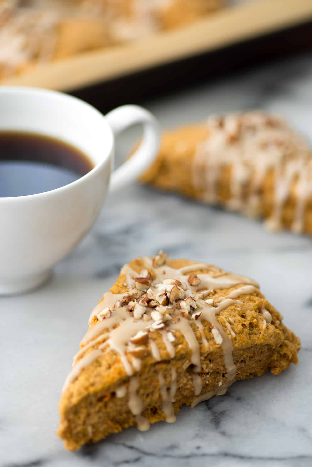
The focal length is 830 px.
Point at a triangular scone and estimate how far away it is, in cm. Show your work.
Location: (168, 347)
Edges: (60, 403), (263, 298)
Size in pixels = √((263 - 60)² + (403 - 298)²) = 229 px
Physical size ≈ 9.9 cm
Distance = focal length · physical size / size in pixels = 830 · 9.9 / 229 = 35.9 cm
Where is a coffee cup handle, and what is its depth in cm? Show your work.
Location: (143, 150)
Edges: (129, 184), (138, 106)
Size in pixels = √((138 - 129)² + (184 - 106)²) = 79 px
Physical size ≈ 4.3 cm
Distance = focal length · physical size / size in pixels = 830 · 4.3 / 79 = 45.2 cm
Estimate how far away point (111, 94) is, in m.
0.532
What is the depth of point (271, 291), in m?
0.435
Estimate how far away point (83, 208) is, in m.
0.387
